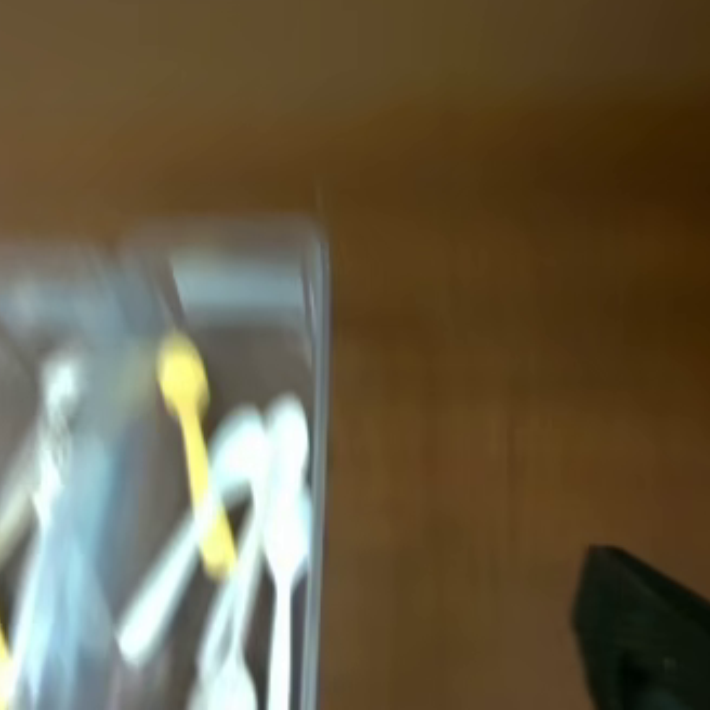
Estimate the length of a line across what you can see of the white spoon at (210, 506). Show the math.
Real size ~ 16.6 cm
Edges: (130, 663), (258, 415)
Size in the image = sqrt((258 - 130)**2 + (663 - 415)**2) = 279 px
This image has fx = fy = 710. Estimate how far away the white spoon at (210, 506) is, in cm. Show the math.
Distance from the camera = focal length * real size / size in the image = 710 * 16.6 / 279 = 42.2 cm
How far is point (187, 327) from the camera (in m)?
0.526
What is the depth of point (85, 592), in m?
0.436
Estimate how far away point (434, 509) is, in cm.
43.7
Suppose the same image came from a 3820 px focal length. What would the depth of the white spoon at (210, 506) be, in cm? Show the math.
Distance from the camera = focal length * real size / size in the image = 3820 * 16.6 / 279 = 227.3 cm
